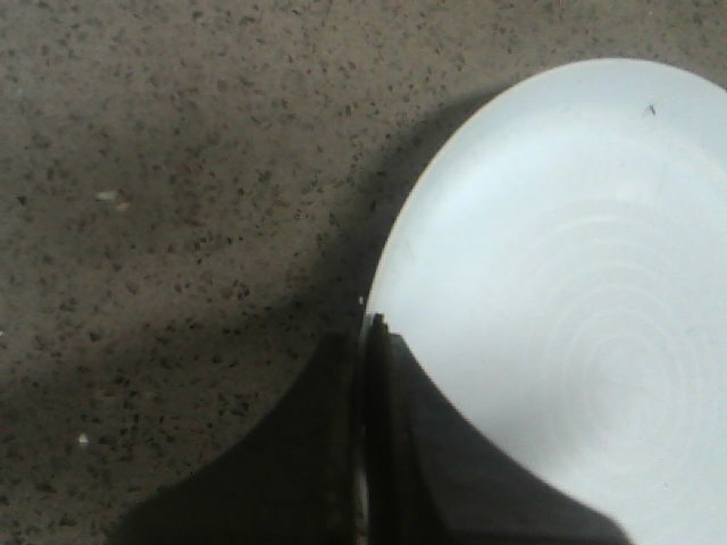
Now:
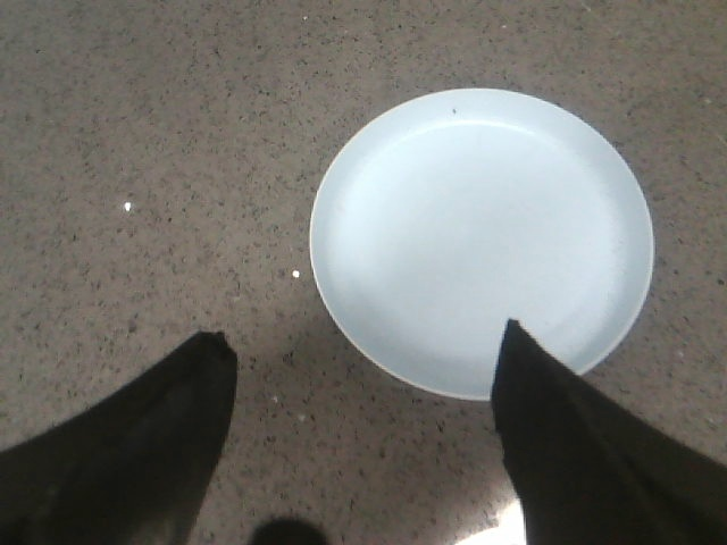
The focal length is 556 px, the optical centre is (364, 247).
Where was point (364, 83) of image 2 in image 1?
[455, 26]
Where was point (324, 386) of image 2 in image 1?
out of view
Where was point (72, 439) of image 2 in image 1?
on the gripper
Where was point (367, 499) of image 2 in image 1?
out of view
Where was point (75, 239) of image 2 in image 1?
out of view
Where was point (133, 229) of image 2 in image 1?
out of view
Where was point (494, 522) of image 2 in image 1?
out of view
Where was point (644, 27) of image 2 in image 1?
out of view
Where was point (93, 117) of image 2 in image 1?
out of view
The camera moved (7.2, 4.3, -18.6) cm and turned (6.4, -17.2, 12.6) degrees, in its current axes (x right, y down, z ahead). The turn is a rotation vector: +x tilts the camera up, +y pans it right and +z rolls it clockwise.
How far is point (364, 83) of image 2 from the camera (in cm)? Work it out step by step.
Match in image 1: (455, 26)
Lens distortion: small
Without the rotation = (455, 26) rotated by (-6.4, 17.2, -12.6) degrees = (583, 46)
Shift in x = 583 - 364 = 219 px
Pixels from centre = 583 - 364 = 219 px
Depth = (focal length · move right - pixels from centre · move ahead) / shift = (556 · 7.2 - 219 · (-18.6)) / 219 = (4003.2 - (-4073.4)) / 219 = 8076.6 / 219 = 36.9 cm
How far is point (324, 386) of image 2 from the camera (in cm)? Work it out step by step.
Match in image 1: out of view, so can't triangulate
Depth ≈ 30.2 cm
